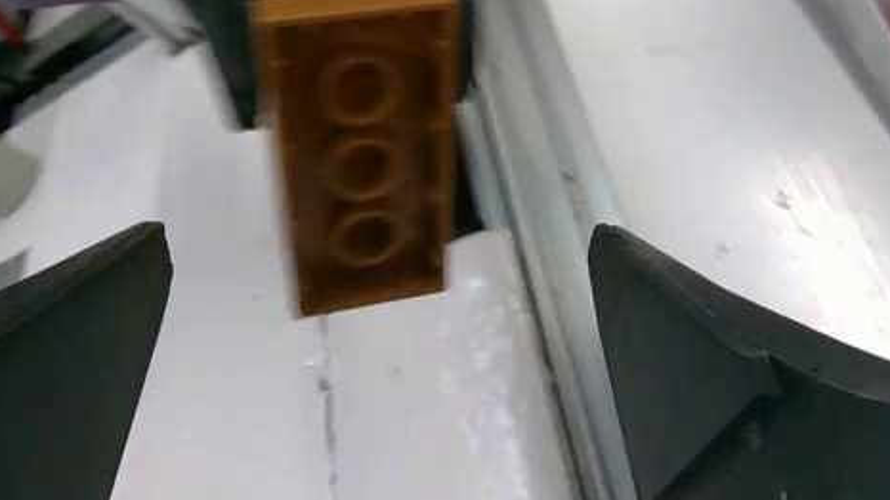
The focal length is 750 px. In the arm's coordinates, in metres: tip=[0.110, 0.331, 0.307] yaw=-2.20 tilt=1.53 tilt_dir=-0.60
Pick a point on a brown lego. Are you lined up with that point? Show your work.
Brown lego: at (358, 62)
Where the gripper would land if lowered straight down: (376, 239)
Gap right in the picture ≈ 0.020 m (measured parallel to the ground, though from here the point appears left of the landing spot)
Gap up in the picture ≈ 0.008 m
Picture right, in the arm's axes = (cos(yaw), sin(yaw)) = (cos(-2.20), sin(-2.20)) = (-0.589, -0.808)
Picture up, in the arm's axes = (-sin(yaw), cos(yaw)) = (0.808, -0.589)
Move = gap right · picture right + gap up · picture up = 0.020 · (-0.589, -0.808) + 0.008 · (0.808, -0.589) = (-0.005, -0.021) m
Goal = tip + move = (0.110, 0.331) + (-0.005, -0.021) = (0.105, 0.310) m
Length of the move = √((-0.005)² + (-0.021)²) = 0.022 m
Lined up (within 0.02 m)? 0.022 ≥ 0.02, so no
